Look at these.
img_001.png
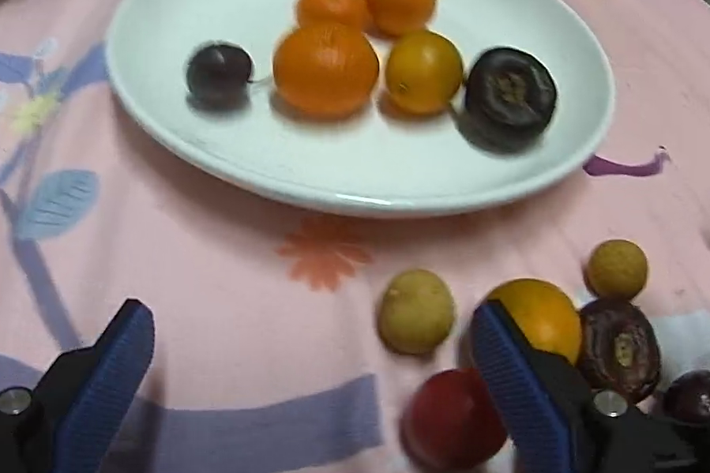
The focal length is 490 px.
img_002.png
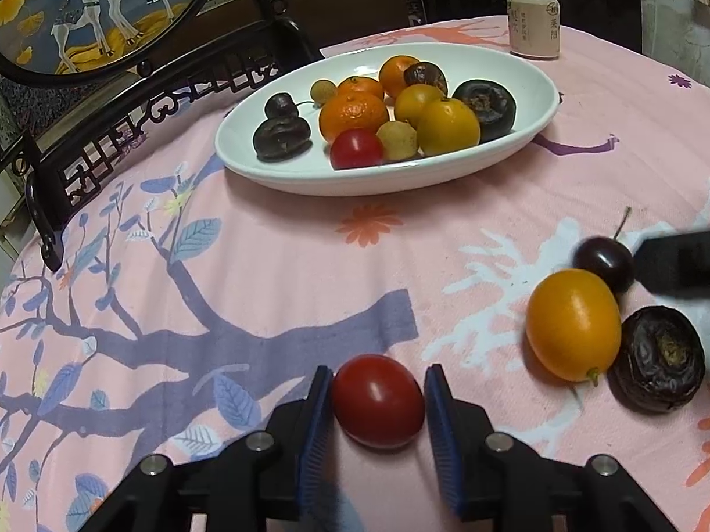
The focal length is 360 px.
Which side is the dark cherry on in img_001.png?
Left.
